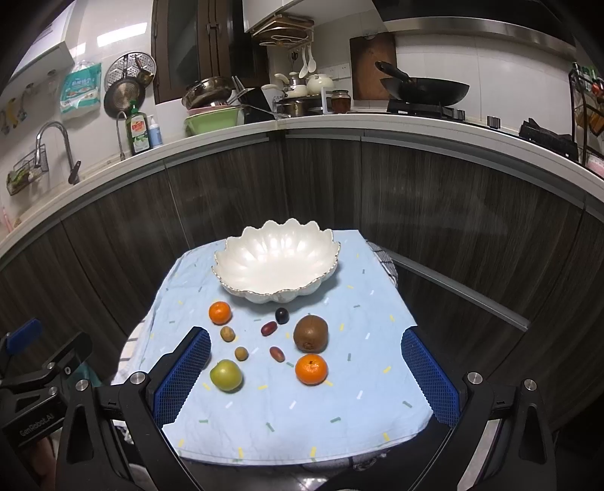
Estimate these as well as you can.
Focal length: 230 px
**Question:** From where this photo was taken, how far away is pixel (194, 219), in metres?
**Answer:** roughly 0.727 m

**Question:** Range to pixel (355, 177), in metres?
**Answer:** roughly 0.640 m

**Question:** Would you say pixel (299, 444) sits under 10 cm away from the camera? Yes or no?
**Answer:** no

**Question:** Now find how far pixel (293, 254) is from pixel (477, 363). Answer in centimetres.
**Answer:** roughly 67.4 cm

